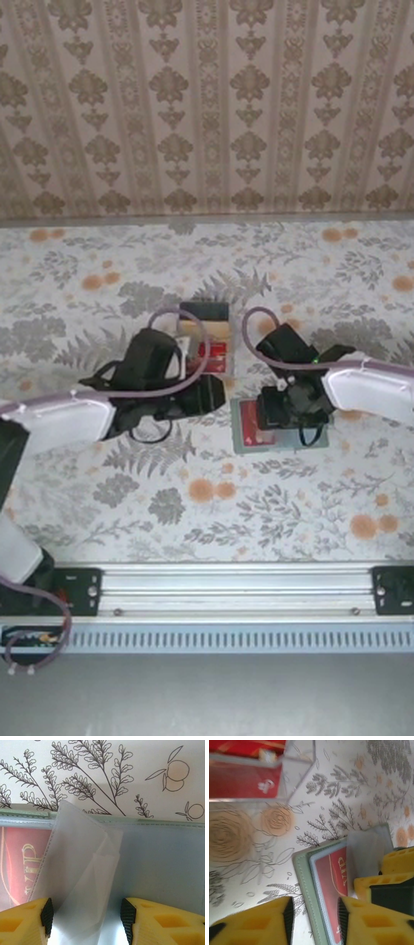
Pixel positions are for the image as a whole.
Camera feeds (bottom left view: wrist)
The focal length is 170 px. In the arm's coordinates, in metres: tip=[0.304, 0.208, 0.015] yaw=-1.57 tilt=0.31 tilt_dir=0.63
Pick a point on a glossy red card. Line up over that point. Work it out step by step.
Glossy red card: at (2, 866)
Where the gripper would land: (89, 905)
Gap right in the picture ≈ -0.050 m
Gap up in the picture ≈ 0.020 m
Picture right, in the arm's axes = (cos(yaw), sin(yaw)) = (cos(-1.57), sin(-1.57)) = (0.001, -1.000)
Picture up, in the arm's axes = (-sin(yaw), cos(yaw)) = (1.000, 0.001)
Move = gap right × picture right + gap up × picture up = -0.050 × (0.001, -1.000) + 0.020 × (1.000, 0.001) = (0.020, 0.050) m
New position = tip + move = (0.304, 0.208) + (0.020, 0.050) = (0.324, 0.258) m
Distance to move = √(0.020² + 0.050²) = 0.054 m
Already lined up (within 0.02 m)? 0.054 ≥ 0.02, so no
